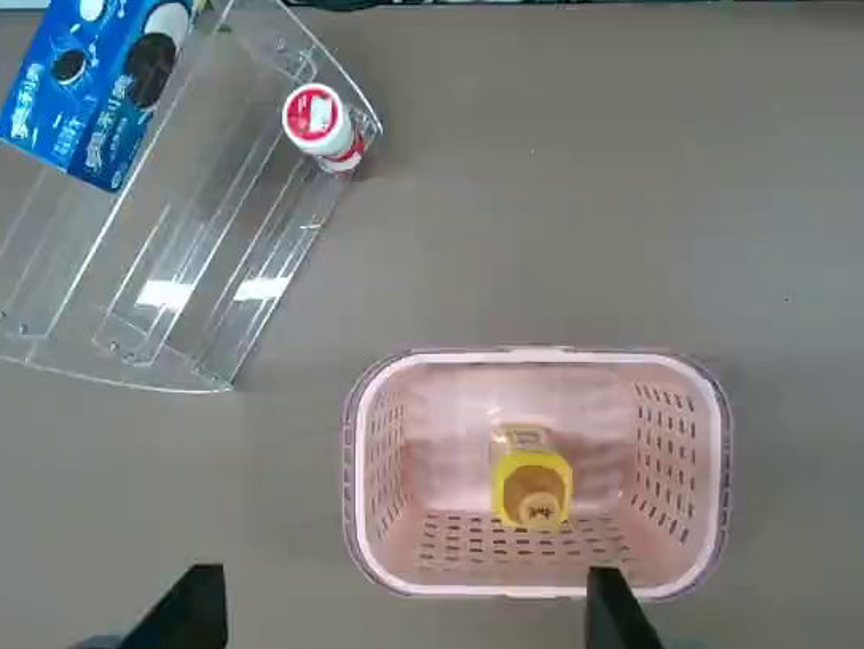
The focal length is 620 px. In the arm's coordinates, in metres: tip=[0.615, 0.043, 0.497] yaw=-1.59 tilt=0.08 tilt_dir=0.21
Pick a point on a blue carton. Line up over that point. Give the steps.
Blue carton: at (96, 72)
Spot straight below the gripper: (452, 403)
Error right in the picture ≈ -0.220 m
Error up in the picture ≈ 0.233 m
Picture right, in the arm's axes = (cos(yaw), sin(yaw)) = (cos(-1.59), sin(-1.59)) = (-0.019, -1.000)
Picture up, in the arm's axes = (-sin(yaw), cos(yaw)) = (1.000, -0.019)
Move = error right · picture right + error up · picture up = -0.220 · (-0.019, -1.000) + 0.233 · (1.000, -0.019) = (0.237, 0.216) m
New position = tip + move = (0.615, 0.043) + (0.237, 0.216) = (0.852, 0.259) m
Length of the move = √(0.237² + 0.216²) = 0.321 m
Lined up to begin with (within 0.02 m)? 0.321 ≥ 0.02, so no
